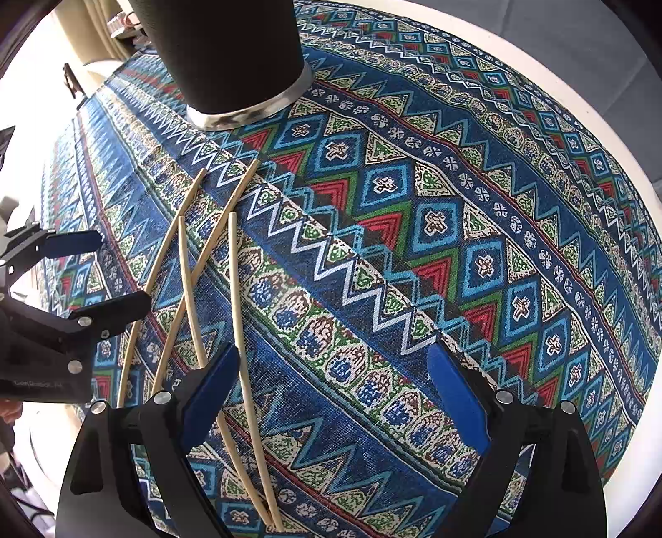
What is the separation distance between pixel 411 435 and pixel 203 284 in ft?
0.456

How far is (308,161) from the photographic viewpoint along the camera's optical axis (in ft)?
0.487

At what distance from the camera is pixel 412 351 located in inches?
4.61

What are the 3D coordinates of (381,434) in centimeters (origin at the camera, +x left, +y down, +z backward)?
(-2.5, 8.2, -10.7)

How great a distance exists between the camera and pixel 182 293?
13.4cm

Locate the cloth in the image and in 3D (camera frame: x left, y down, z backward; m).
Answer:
(456, 248), at (-0.069, -0.012, -0.130)

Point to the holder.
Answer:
(231, 52)

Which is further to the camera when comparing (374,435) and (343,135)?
(343,135)

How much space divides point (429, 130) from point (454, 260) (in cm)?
9.6

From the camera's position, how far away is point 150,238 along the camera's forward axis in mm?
146

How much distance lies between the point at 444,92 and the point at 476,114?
0.034 meters

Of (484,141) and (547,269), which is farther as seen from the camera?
(484,141)

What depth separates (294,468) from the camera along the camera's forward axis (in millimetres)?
104

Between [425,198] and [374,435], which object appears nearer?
[374,435]

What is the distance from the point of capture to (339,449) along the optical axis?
0.106 meters

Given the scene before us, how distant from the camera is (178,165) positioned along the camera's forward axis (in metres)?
0.161

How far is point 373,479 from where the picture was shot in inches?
3.94

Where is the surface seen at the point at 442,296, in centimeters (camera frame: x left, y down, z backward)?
(-5.7, 1.4, -12.4)

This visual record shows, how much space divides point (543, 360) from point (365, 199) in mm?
147

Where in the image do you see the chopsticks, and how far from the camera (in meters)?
(237,290), 0.129 meters
